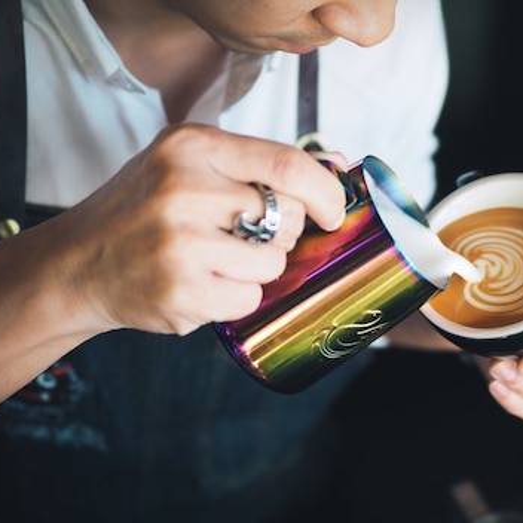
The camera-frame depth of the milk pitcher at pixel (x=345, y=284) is 61 cm.
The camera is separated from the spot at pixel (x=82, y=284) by 60 cm.
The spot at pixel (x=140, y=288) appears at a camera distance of 58 cm.
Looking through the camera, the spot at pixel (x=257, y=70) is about 78 cm away.
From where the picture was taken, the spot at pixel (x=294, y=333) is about 62 cm away.
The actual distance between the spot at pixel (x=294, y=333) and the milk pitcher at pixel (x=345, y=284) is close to 4 cm.
